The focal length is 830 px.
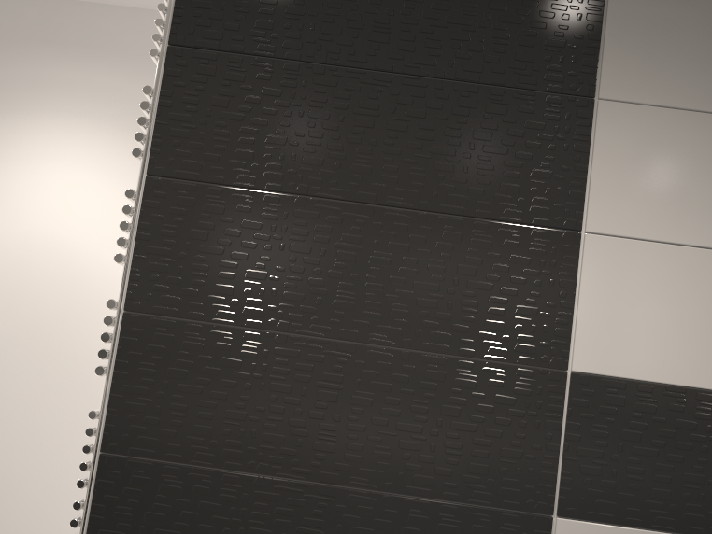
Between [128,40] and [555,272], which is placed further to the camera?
[128,40]

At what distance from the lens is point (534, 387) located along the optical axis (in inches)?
64.4

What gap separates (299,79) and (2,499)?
190cm

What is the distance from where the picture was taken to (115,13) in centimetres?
296

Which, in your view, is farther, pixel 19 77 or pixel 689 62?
pixel 19 77

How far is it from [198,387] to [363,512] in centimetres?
40

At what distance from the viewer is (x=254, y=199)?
1.67 metres

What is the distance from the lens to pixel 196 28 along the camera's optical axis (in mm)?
1715

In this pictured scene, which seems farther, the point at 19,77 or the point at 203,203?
the point at 19,77

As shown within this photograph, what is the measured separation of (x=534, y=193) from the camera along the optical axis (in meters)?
1.68

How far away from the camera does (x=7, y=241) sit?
2.86 m

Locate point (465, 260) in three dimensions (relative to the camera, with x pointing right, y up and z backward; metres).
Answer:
(0.22, 0.01, -1.66)

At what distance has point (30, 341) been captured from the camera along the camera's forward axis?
282 cm

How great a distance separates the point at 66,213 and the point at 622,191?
1953mm

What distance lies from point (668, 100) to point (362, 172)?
0.64 m

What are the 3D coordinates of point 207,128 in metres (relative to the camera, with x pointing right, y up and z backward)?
(-0.30, 0.28, -1.69)

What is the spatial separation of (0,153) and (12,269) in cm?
42

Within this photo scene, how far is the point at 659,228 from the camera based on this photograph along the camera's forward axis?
1.68 m

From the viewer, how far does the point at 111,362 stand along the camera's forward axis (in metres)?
1.69

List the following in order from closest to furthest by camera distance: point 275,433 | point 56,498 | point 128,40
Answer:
point 275,433
point 56,498
point 128,40

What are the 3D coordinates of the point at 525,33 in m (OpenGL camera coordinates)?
(0.35, 0.48, -1.72)

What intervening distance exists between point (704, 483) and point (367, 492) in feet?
2.13

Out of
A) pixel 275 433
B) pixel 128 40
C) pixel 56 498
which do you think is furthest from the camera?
pixel 128 40
